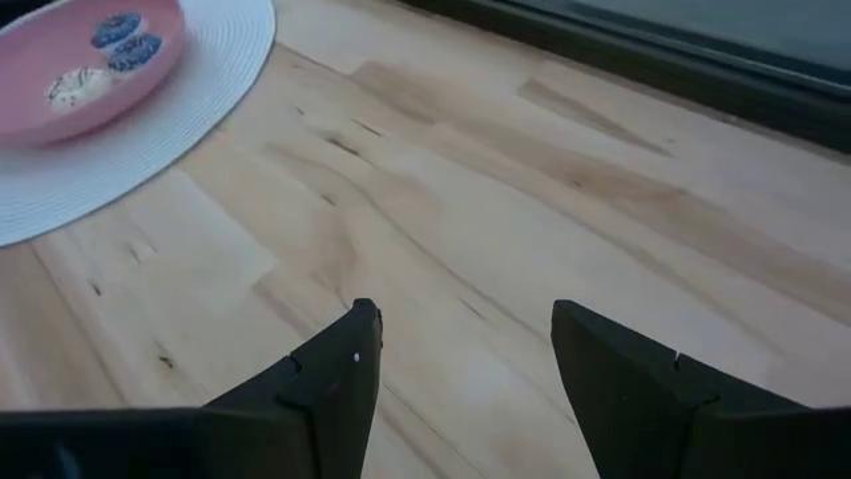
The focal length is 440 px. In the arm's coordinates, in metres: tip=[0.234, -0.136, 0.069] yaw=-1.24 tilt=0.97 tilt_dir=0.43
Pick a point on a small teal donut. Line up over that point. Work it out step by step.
Small teal donut: at (137, 51)
Spot straight below the gripper: (481, 406)
Gap right in the picture ≈ -0.253 m
Gap up in the picture ≈ 0.275 m
Picture right, in the arm's axes = (cos(yaw), sin(yaw)) = (cos(-1.24), sin(-1.24)) = (0.325, -0.946)
Picture up, in the arm's axes = (-sin(yaw), cos(yaw)) = (0.946, 0.325)
Move = gap right × picture right + gap up × picture up = -0.253 × (0.325, -0.946) + 0.275 × (0.946, 0.325) = (0.178, 0.329) m
New position = tip + move = (0.234, -0.136) + (0.178, 0.329) = (0.412, 0.193) m
Length of the move = √(0.178² + 0.329²) = 0.374 m
Already lined up (within 0.02 m)? 0.374 ≥ 0.02, so no
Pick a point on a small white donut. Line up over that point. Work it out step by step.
Small white donut: at (84, 84)
Spot straight below the gripper: (481, 406)
Gap right in the picture ≈ -0.281 m
Gap up in the picture ≈ 0.237 m
Picture right, in the arm's axes = (cos(yaw), sin(yaw)) = (cos(-1.24), sin(-1.24)) = (0.325, -0.946)
Picture up, in the arm's axes = (-sin(yaw), cos(yaw)) = (0.946, 0.325)
Move = gap right × picture right + gap up × picture up = -0.281 × (0.325, -0.946) + 0.237 × (0.946, 0.325) = (0.133, 0.343) m
New position = tip + move = (0.234, -0.136) + (0.133, 0.343) = (0.367, 0.207) m
Length of the move = √(0.133² + 0.343²) = 0.368 m
Already lined up (within 0.02 m)? 0.368 ≥ 0.02, so no
